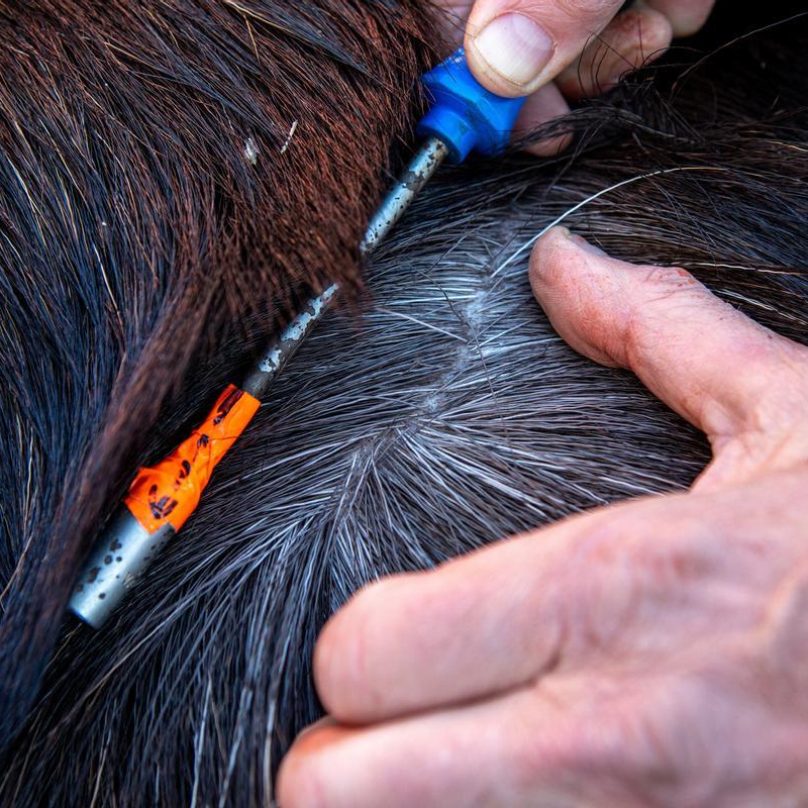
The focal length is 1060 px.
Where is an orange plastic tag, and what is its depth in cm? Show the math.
Position in the image: (189, 464)
Edges: (139, 523), (249, 395)
Apparent size = sqrt((249 - 139)^2 + (523 - 395)^2) = 169 px
Physical size ≈ 3.2 cm
Distance from the camera = focal length * physical size / apparent size = 1060 * 3.2 / 169 = 20.1 cm
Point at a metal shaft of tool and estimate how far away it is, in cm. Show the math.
Position in the image: (124, 526)
Edges: (78, 613), (441, 140)
Apparent size = sqrt((441 - 78)^2 + (613 - 140)^2) = 596 px
Physical size ≈ 10.9 cm
Distance from the camera = focal length * physical size / apparent size = 1060 * 10.9 / 596 = 19.4 cm
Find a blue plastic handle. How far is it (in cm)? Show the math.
Position in the image: (467, 111)
Edges: (429, 71), (502, 150)
Apparent size = sqrt((502 - 429)^2 + (150 - 71)^2) = 108 px
Physical size ≈ 2.2 cm
Distance from the camera = focal length * physical size / apparent size = 1060 * 2.2 / 108 = 21.6 cm
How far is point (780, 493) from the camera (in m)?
0.180
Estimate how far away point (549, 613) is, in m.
0.173
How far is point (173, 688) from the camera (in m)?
0.193
